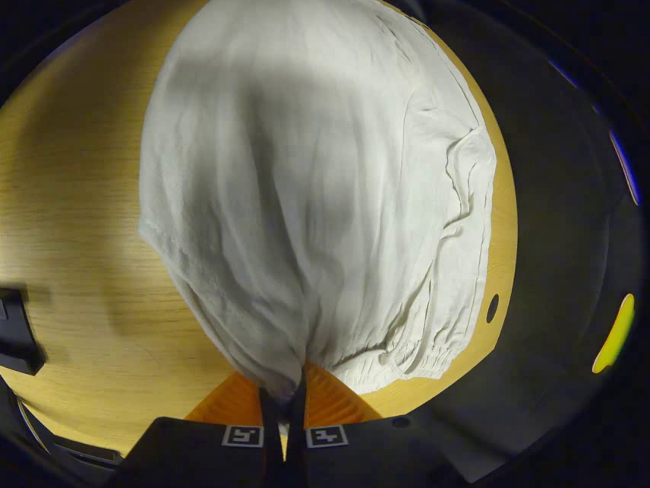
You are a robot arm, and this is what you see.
### nearer the camera? the spot at pixel (332, 325) or the spot at pixel (245, 281)
Answer in a sentence.
Of the spot at pixel (332, 325) and the spot at pixel (245, 281), nearest the camera position is the spot at pixel (245, 281).

### nearer the camera? the spot at pixel (414, 107) or the trousers at (311, 195)
Answer in a sentence.
Of the spot at pixel (414, 107) and the trousers at (311, 195), nearest the camera position is the trousers at (311, 195).

### nearer the camera? the spot at pixel (133, 144) or the spot at pixel (406, 404)
Answer in a sentence.
Of the spot at pixel (133, 144) and the spot at pixel (406, 404), nearest the camera position is the spot at pixel (133, 144).

### please estimate depth for the spot at pixel (217, 128)
Give it in m. Answer in a sentence.
The depth of the spot at pixel (217, 128) is 0.082 m.

